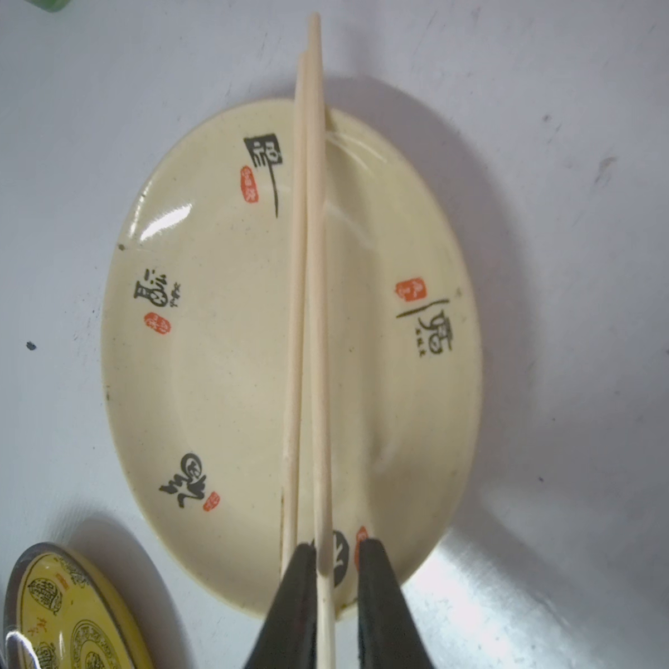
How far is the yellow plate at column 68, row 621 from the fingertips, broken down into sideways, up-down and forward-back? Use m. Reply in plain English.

It's 0.139 metres to the left, 0.136 metres down and 0.061 metres forward.

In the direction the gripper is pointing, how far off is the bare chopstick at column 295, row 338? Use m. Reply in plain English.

0.046 metres in the pointing direction.

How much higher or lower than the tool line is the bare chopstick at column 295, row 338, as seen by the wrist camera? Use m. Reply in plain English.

Target offset 0.037 metres up.

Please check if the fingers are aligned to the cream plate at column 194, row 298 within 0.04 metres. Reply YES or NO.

NO

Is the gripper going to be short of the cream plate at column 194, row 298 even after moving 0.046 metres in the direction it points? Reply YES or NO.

YES

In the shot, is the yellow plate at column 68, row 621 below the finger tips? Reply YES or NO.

YES.

